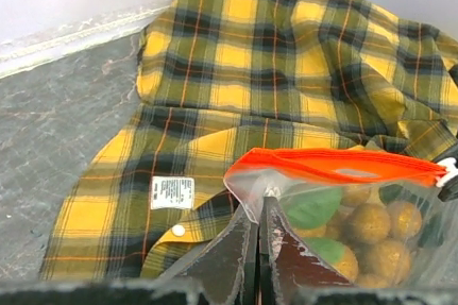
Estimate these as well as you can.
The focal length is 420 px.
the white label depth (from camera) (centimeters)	47
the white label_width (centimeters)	5
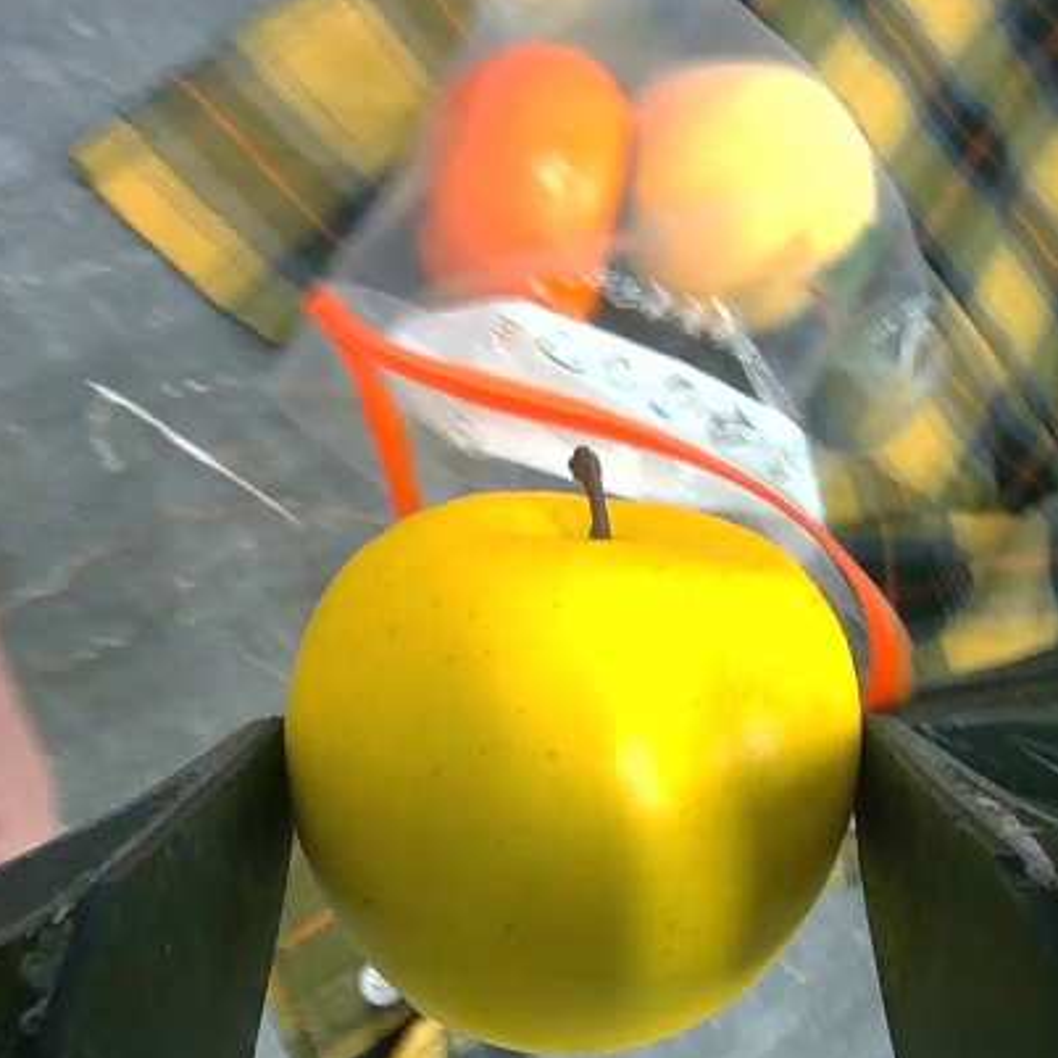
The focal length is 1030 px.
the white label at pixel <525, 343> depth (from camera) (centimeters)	25
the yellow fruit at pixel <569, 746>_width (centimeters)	7
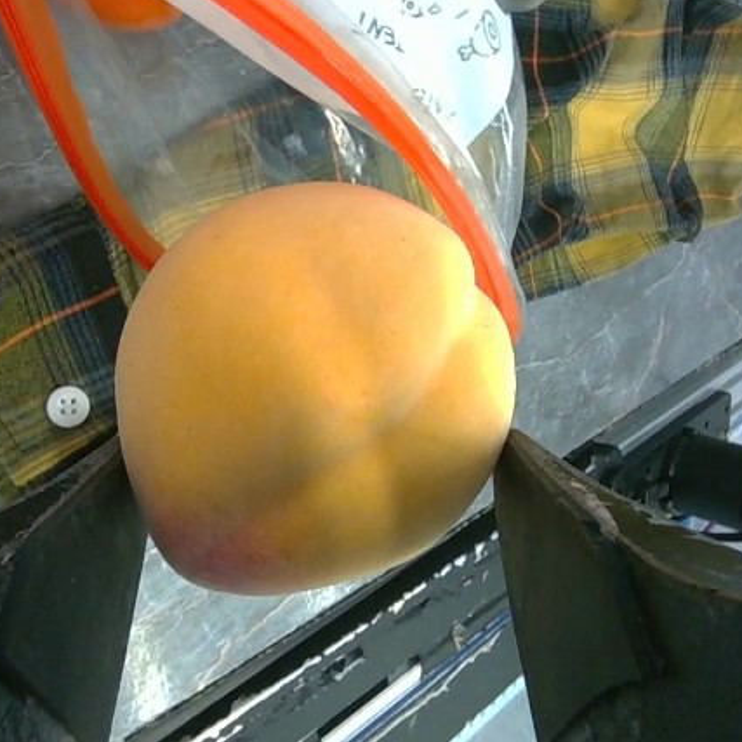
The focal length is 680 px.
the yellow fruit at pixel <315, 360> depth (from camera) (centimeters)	11
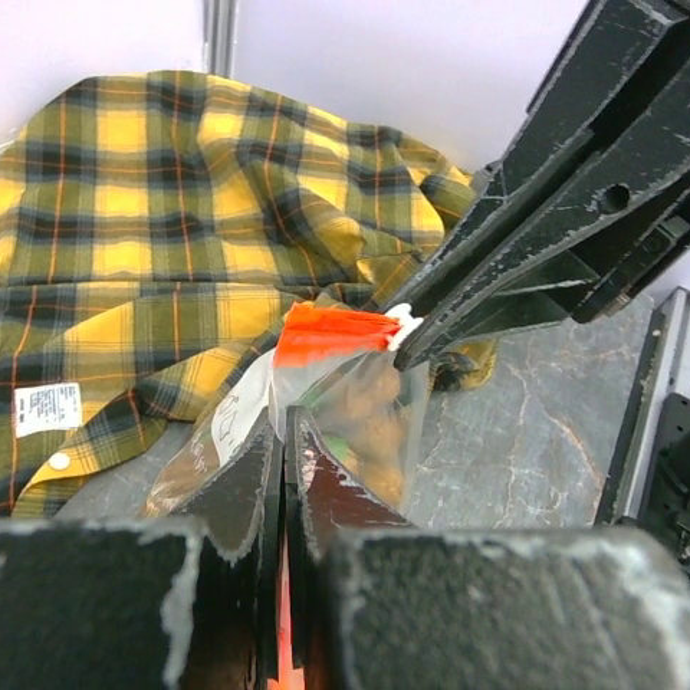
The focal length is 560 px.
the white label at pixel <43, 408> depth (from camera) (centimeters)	43
